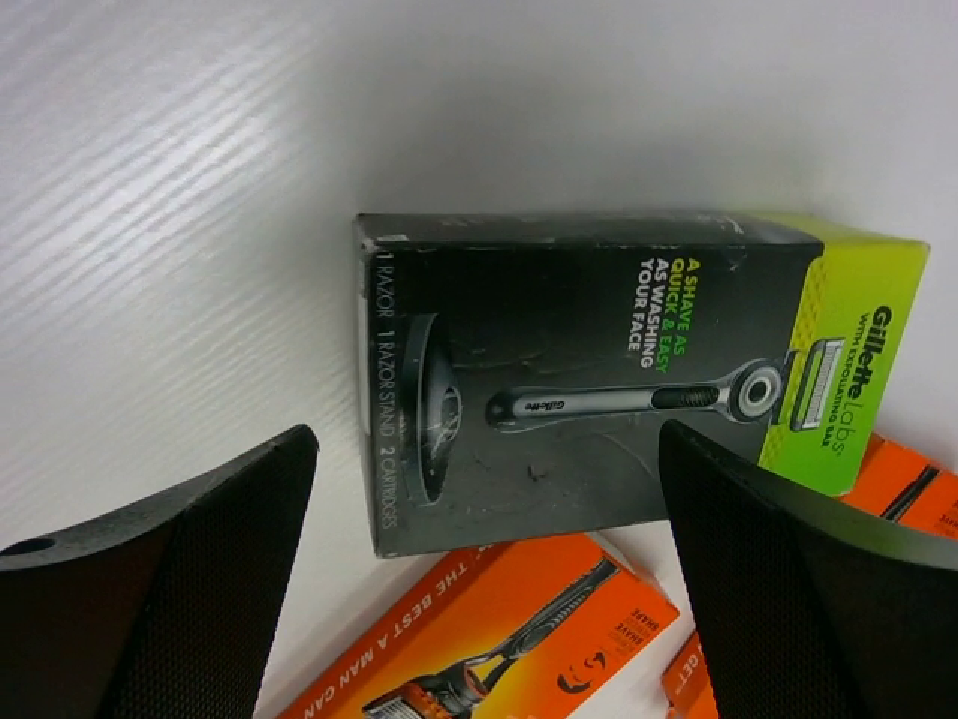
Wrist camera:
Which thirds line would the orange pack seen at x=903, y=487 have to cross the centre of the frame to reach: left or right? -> left
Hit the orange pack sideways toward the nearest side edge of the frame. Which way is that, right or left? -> right
